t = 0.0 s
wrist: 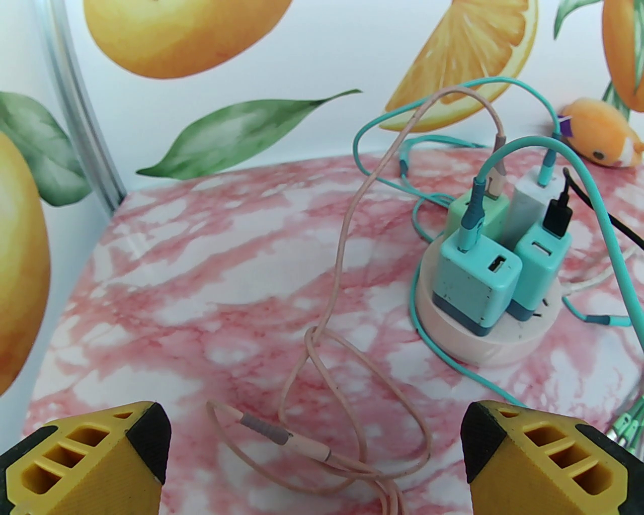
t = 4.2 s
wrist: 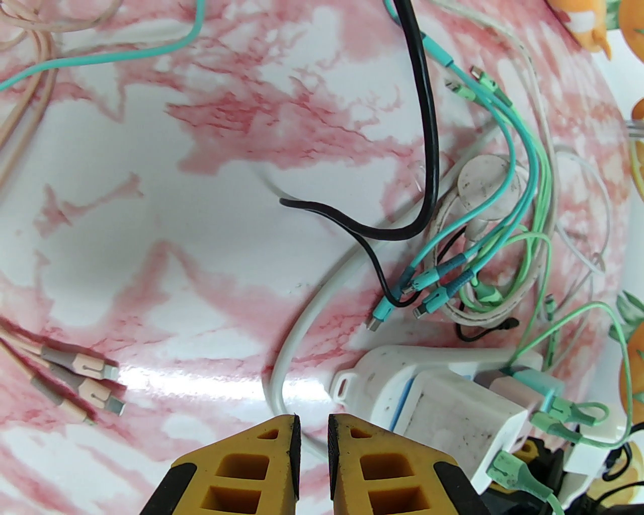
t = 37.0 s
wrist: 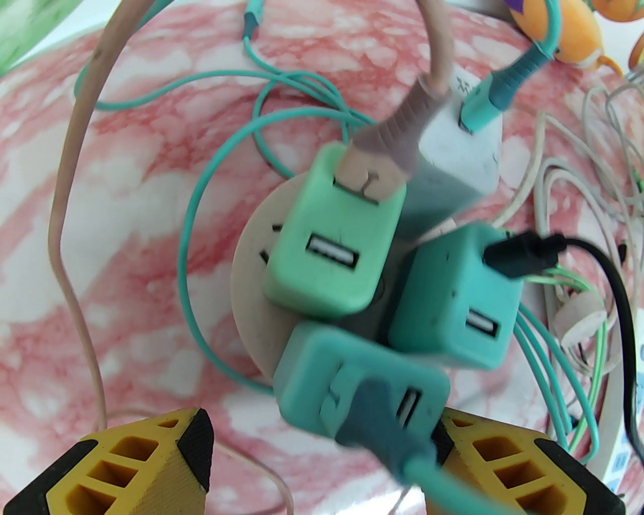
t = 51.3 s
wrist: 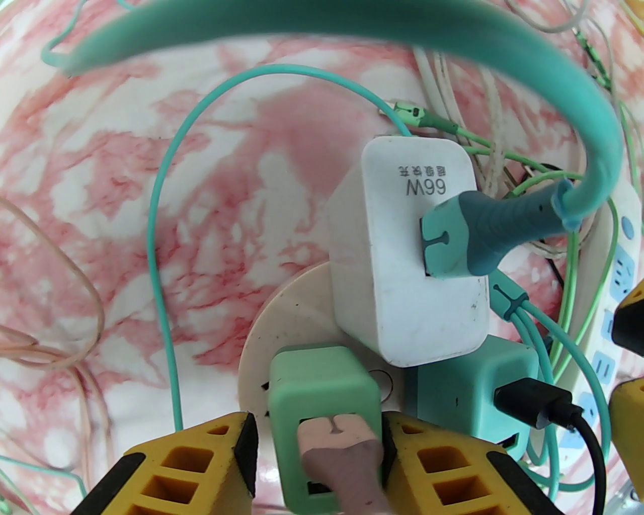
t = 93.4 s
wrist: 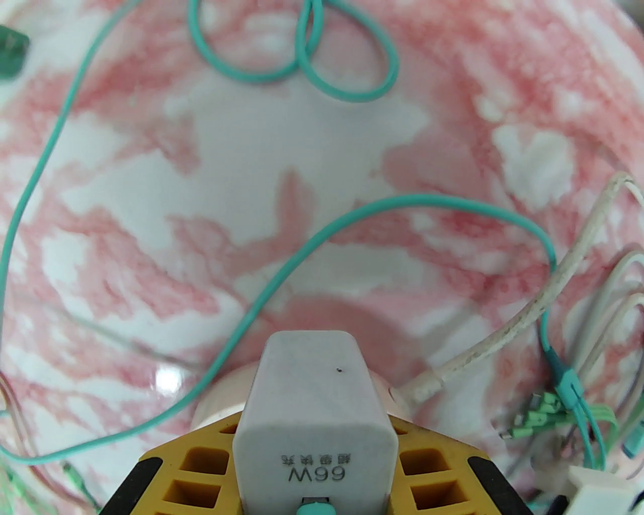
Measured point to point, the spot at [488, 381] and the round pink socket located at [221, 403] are 12.1 centimeters apart.
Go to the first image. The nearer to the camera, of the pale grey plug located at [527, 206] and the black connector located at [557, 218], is the black connector.
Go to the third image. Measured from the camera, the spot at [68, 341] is 12.6 centimeters away.
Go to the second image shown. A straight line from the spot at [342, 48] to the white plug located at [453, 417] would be 18.3 centimeters long.
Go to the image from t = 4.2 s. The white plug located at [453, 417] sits 13.1 centimeters from the camera.
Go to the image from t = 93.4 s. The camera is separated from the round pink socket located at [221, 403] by 11.6 centimeters.
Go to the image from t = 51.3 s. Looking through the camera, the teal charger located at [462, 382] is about 7.9 centimeters away.
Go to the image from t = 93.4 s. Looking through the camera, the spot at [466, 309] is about 12.9 centimeters away.
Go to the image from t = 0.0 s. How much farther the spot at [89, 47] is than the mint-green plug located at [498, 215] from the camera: 11.7 centimeters.
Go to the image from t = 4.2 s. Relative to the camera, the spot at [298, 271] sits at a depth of 15.5 centimeters.
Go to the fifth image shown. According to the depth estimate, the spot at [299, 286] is 12.3 centimeters from the camera.
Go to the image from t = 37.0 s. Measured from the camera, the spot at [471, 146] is 8.7 centimeters away.
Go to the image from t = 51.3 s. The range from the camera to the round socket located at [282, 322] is 11.2 centimeters.
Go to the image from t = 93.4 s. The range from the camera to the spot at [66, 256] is 11.6 centimeters.
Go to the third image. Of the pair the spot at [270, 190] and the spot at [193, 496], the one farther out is the spot at [270, 190].
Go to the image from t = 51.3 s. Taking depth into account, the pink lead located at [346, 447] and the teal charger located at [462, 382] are 3.9 centimeters apart.
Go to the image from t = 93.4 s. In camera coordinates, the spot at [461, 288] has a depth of 12.7 centimeters.
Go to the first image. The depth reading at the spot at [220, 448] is 16.5 centimeters.
